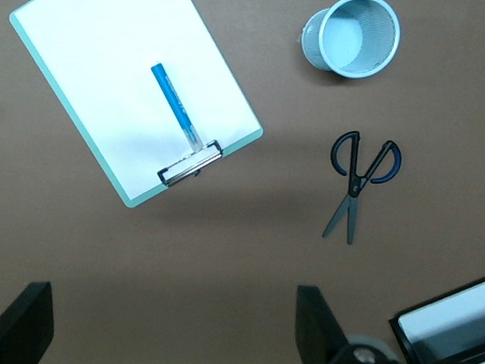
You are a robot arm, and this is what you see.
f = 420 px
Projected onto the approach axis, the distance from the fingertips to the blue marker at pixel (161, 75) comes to 397 millimeters.
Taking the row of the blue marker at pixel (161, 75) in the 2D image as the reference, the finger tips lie below it.
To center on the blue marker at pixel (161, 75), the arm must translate left.
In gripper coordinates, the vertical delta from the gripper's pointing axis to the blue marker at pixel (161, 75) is 105 millimeters up.
